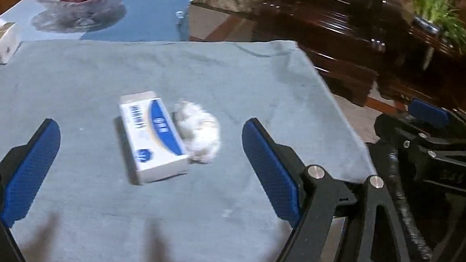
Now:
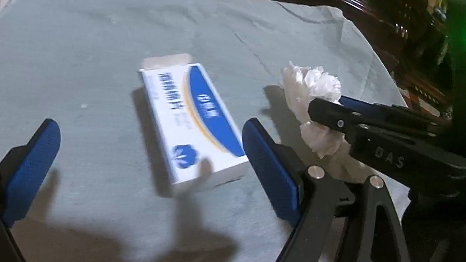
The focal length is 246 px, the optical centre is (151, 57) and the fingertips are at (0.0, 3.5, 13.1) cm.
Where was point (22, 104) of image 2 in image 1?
[28, 131]
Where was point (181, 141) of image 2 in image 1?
[142, 147]
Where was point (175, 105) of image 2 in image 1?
[139, 125]
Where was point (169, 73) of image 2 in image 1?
[137, 105]
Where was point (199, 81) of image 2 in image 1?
[157, 109]
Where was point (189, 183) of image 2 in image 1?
[147, 171]
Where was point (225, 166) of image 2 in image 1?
[170, 161]
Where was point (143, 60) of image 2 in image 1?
[121, 97]
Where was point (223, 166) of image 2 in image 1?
[168, 161]
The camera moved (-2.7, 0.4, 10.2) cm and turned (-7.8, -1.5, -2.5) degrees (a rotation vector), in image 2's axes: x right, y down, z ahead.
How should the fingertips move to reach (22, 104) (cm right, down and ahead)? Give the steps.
Match in image 1: (28, 131)
Lens distortion: too large to triangulate
Depth by eye: about 21.4 cm
Right of the camera: about -12.7 cm
Down from the camera: about 4.6 cm
Offset = (right, down, depth) - fingertips = (-12.7, 4.6, 21.4) - (0.0, 3.5, 13.1) = (-12.7, 1.1, 8.3) cm
If I closed now, would that point be between the fingertips? no
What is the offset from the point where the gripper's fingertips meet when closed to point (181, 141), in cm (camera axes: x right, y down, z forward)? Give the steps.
Match in image 1: (142, 147)
Lens distortion: too large to triangulate
Depth by eye: about 15.4 cm
Right of the camera: about 2.0 cm
Down from the camera: about 5.5 cm
Offset = (right, down, depth) - fingertips = (2.0, 5.5, 15.4) - (0.0, 3.5, 13.1) = (2.0, 2.0, 2.3) cm
If I closed now, would that point be between the fingertips? no
